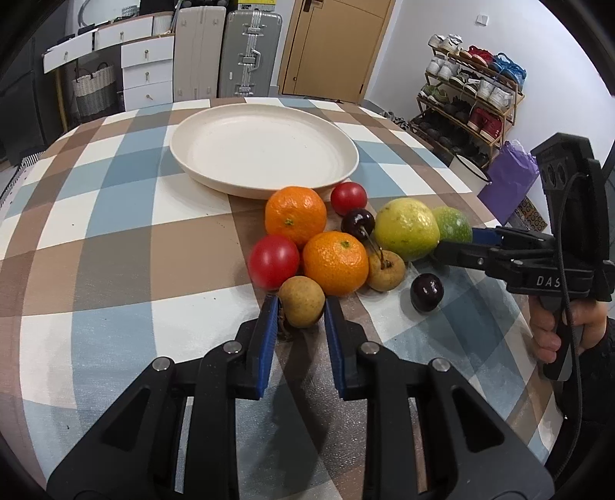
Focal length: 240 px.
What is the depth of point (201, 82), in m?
1.197
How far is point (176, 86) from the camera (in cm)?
114.2
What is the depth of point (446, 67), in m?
1.016
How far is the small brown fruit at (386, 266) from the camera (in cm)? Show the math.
Real size ≈ 2.7 cm
Edge pixels: (384, 291), (388, 250)
Size in the image = √((388 − 384)² + (291 − 250)²) = 41 px
Depth = focal length × real size ÷ size in the image = 240 × 2.7 ÷ 41 = 15.8 cm
